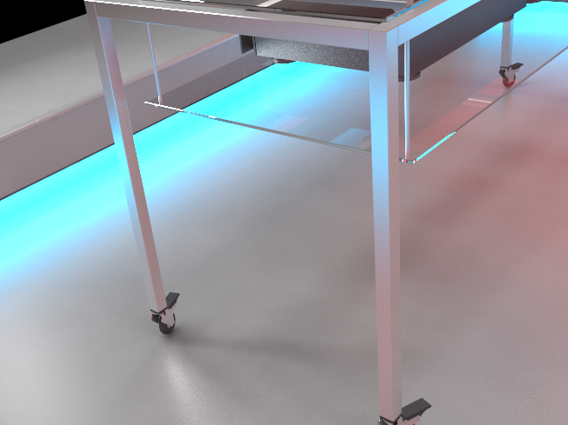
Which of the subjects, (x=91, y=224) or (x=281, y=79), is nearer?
(x=281, y=79)

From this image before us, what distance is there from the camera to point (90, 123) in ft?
6.95

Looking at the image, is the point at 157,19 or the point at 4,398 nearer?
the point at 157,19

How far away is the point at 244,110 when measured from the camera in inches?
49.7

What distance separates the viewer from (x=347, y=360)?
1430 millimetres

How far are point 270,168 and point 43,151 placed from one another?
63cm

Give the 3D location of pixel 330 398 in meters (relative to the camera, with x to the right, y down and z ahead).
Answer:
(0.08, 0.33, 1.34)

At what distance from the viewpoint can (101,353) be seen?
1505 millimetres

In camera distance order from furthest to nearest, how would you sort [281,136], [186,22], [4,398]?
[281,136] > [4,398] > [186,22]

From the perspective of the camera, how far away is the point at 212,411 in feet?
4.38

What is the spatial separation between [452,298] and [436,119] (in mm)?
532

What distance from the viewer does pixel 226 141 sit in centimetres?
239

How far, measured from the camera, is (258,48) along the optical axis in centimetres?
145

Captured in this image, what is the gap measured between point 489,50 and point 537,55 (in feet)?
0.28

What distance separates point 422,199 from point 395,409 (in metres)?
0.86

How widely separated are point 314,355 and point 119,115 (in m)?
0.57

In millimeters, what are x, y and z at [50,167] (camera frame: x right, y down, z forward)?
(-629, -122, 2043)

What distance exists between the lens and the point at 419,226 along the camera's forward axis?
1.83m

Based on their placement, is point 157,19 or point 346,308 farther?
point 346,308

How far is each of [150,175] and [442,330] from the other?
1.06 m

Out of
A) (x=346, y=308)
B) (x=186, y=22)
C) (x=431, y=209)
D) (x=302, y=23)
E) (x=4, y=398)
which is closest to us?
(x=302, y=23)

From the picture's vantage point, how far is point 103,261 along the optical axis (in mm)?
1819

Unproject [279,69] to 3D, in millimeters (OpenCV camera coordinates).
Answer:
(-9, -260, 1426)
